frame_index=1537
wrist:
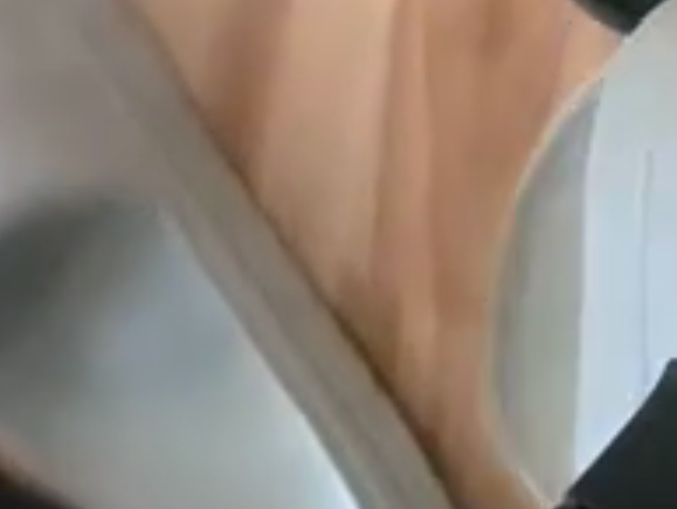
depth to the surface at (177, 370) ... 28.5 centimetres
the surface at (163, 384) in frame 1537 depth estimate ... 28.9 centimetres
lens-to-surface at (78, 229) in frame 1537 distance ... 26.0 centimetres
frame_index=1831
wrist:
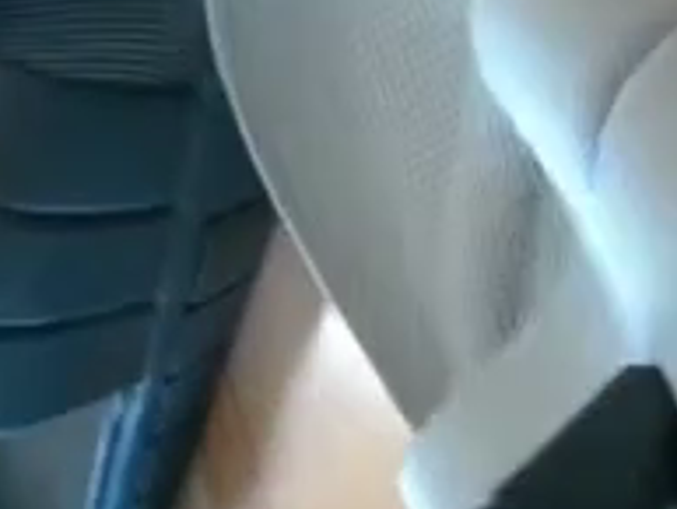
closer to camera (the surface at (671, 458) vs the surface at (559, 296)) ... the surface at (671, 458)
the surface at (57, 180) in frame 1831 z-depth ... 18.5 centimetres
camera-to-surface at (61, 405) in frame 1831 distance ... 21.6 centimetres
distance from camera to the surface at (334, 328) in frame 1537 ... 27.7 centimetres
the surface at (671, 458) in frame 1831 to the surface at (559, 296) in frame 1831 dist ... 4.6 centimetres
